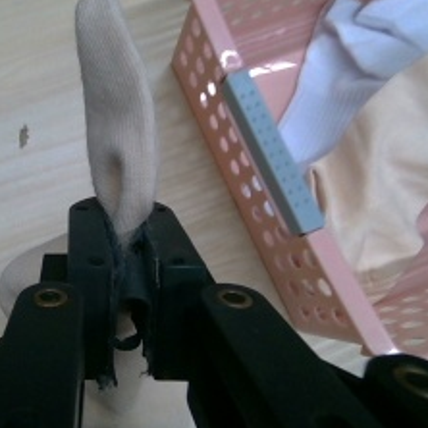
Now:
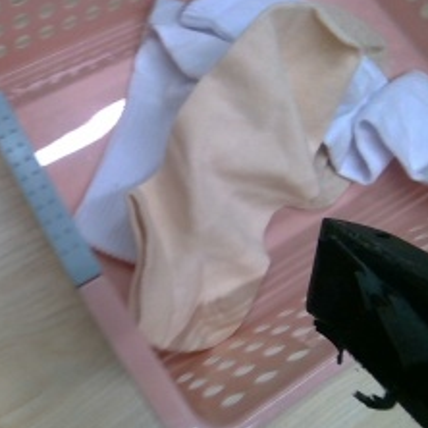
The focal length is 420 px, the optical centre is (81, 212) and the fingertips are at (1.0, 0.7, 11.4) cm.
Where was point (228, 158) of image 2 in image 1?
[403, 148]
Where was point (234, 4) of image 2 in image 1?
[412, 8]
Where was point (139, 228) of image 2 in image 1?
[317, 198]
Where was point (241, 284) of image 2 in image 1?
[395, 259]
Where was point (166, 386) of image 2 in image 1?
[373, 318]
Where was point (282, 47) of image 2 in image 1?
out of view
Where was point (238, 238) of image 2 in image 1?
[399, 219]
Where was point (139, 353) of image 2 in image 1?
[352, 290]
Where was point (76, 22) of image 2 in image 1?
[263, 13]
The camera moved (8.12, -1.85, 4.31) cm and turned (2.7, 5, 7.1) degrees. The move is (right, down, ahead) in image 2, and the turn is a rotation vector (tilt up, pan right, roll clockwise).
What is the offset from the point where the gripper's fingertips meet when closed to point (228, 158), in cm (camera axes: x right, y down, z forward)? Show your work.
Match in image 1: (403, 148)
Lens distortion: small
Corrected for the turn = (403, 148) rotated by (-2.7, -5, -7.1) degrees = (338, 137)
Shift in x = 338 - 228 = 110 px
Pixels from centre = 338 - 81 = 257 px
Depth = (focal length * move right - pixels from centre * move ahead) / shift = (420 * 8.12 - 257 * 4.31) / 110 = (3410.4 - 1107.67) / 110 = 2302.73 / 110 = 20.9 cm
Right of the camera = (x - centre x) * depth / focal length = (228 - 81) * 20.9 / 420 = 7.3 cm
Down from the camera = (y - centre y) * depth / focal length = (158 - 212) * 20.9 / 420 = -2.7 cm
From the fingertips = (right, down, depth) - fingertips = (7.3, -2.7, 20.9) - (1.0, 0.7, 11.4) = (6.3, -3.4, 9.5) cm
Between the fingers? no
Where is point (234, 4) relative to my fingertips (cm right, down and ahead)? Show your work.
Match in image 1: (412, 8)
Lens distortion: small
Corrected for the turn = (412, 8) rotated by (-2.7, -5, -7.1) degrees = (326, 9)
Shift in x = 326 - 234 = 92 px
Pixels from centre = 326 - 81 = 245 px
Depth = (focal length * move right - pixels from centre * move ahead) / shift = (420 * 8.12 - 245 * 4.31) / 92 = (3410.4 - 1055.95) / 92 = 2354.45 / 92 = 25.6 cm
Right of the camera = (x - centre x) * depth / focal length = (234 - 81) * 25.6 / 420 = 9.3 cm
Down from the camera = (y - centre y) * depth / focal length = (4 - 212) * 25.6 / 420 = -12.7 cm
From the fingertips = (right, down, depth) - fingertips = (9.3, -12.7, 25.6) - (1.0, 0.7, 11.4) = (8.3, -13.4, 14.2) cm
Between the fingers? no
